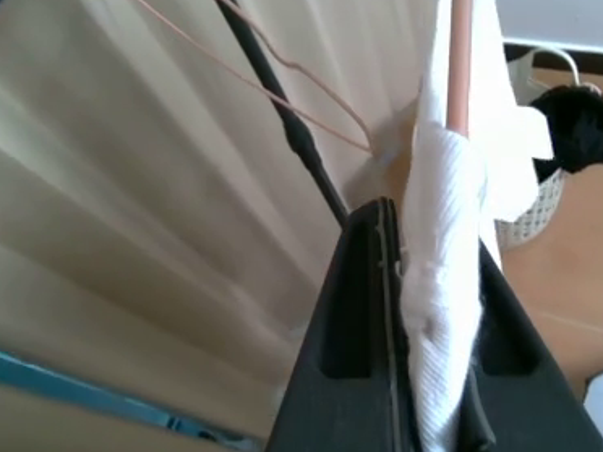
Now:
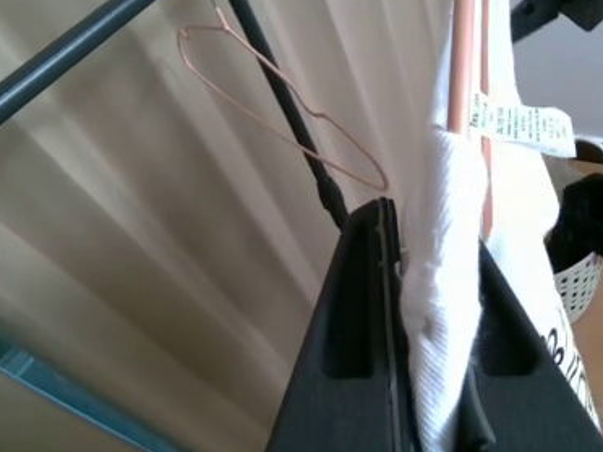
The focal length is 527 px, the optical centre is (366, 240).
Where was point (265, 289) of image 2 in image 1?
[227, 233]
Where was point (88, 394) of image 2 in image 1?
[54, 373]
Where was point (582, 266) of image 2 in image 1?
[549, 183]
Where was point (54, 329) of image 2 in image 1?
[4, 315]
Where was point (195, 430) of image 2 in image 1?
[171, 385]
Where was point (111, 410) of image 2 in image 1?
[81, 384]
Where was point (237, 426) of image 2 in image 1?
[212, 373]
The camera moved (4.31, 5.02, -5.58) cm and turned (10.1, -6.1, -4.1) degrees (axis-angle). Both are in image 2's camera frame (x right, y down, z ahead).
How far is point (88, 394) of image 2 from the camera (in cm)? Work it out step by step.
In image 1: (54, 373)
Lens distortion: small
Corrected for the turn = (54, 373) rotated by (-10.1, 6.1, 4.1) degrees = (99, 445)
Shift in y = 445 - 394 = 51 px
Pixels from centre = 445 - 240 = 205 px
Depth = (focal length * move down - pixels from centre * move ahead) / shift = (527 * 5.02 - 205 * (-5.58)) / 51 = (2645.54 - (-1143.9)) / 51 = 3789.44 / 51 = 74.3 cm
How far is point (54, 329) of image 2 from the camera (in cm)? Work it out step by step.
In image 1: (4, 315)
Lens distortion: small
Corrected for the turn = (4, 315) rotated by (-10.1, 6.1, 4.1) degrees = (63, 381)
Shift in y = 381 - 329 = 52 px
Pixels from centre = 381 - 240 = 141 px
Depth = (focal length * move down - pixels from centre * move ahead) / shift = (527 * 5.02 - 141 * (-5.58)) / 52 = (2645.54 - (-786.78)) / 52 = 3432.32 / 52 = 66.0 cm
